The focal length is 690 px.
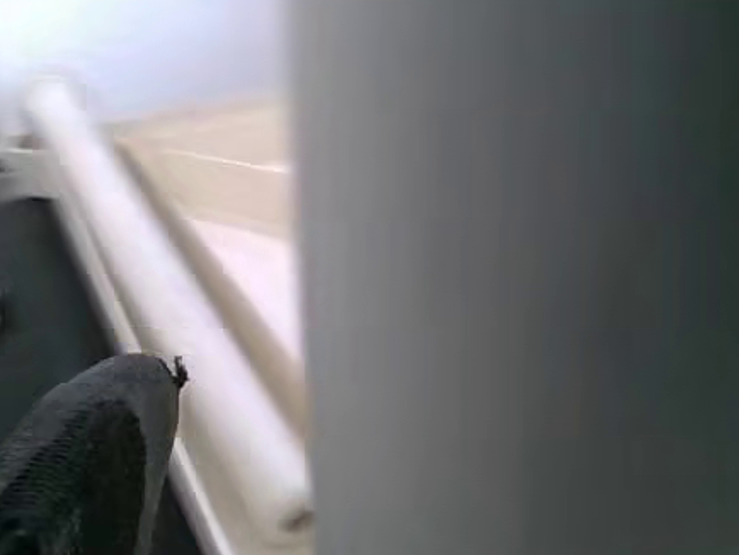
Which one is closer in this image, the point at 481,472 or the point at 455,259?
the point at 455,259

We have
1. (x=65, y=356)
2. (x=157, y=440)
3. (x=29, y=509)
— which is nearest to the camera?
(x=29, y=509)

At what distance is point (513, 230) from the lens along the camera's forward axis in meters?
0.063

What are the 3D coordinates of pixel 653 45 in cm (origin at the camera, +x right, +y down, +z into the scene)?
(2.0, -1.7, 5.3)

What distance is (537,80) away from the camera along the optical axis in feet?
0.192

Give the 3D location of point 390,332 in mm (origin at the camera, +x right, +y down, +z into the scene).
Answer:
(2, 6, 78)

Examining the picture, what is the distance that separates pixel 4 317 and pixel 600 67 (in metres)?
0.327

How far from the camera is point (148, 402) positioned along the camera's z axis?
8.8cm

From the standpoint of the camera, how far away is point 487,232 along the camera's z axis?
6.5 cm

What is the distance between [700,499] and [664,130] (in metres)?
0.053

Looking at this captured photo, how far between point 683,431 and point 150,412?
6.0 centimetres

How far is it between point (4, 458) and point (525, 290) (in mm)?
55

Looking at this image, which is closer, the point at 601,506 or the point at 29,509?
the point at 29,509

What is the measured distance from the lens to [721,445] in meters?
0.062

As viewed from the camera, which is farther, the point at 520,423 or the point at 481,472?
the point at 481,472

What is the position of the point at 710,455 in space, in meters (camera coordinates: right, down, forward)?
(0.030, 0.016, 0.066)

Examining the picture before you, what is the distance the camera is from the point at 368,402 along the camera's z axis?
8.3 cm

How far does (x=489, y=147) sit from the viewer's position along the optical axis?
0.062m

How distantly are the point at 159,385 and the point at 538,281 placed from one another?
0.055 m

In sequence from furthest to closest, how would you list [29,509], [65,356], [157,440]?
[65,356] → [157,440] → [29,509]

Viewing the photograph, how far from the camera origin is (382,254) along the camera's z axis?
76mm

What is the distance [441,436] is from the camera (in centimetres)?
8.0
